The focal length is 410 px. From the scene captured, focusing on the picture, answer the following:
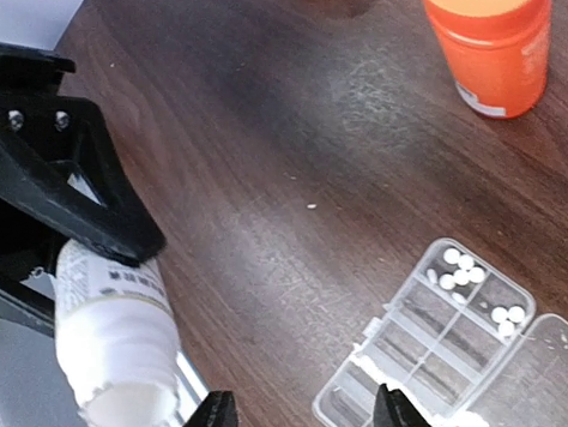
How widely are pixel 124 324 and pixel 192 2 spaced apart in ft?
1.17

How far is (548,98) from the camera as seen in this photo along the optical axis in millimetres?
188

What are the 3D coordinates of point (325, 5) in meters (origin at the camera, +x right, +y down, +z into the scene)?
(0.030, -0.154, 0.274)

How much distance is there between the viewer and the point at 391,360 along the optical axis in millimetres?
215

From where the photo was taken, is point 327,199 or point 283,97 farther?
point 283,97

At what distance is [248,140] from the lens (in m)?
0.29

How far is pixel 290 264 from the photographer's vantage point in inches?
10.32

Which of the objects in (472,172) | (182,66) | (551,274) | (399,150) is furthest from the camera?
(182,66)

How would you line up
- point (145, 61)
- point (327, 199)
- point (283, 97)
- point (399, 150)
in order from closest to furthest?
point (399, 150) < point (327, 199) < point (283, 97) < point (145, 61)

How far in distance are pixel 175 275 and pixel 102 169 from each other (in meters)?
0.20

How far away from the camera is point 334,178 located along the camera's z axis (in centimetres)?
25.3

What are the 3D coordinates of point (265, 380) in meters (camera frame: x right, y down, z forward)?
(-0.013, 0.113, 0.261)

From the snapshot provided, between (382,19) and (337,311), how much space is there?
0.633 feet

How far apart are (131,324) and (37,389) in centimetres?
47.8

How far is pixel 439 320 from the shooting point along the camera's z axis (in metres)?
0.20

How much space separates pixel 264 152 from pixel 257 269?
0.08 m

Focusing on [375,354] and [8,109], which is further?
[375,354]

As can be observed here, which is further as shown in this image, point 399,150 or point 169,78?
point 169,78

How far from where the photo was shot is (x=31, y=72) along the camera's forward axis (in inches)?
5.02

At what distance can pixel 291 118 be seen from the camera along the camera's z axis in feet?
0.91

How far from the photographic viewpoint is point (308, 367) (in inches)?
9.67

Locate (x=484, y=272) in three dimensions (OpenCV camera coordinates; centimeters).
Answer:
(10.6, 3.2, 19.6)
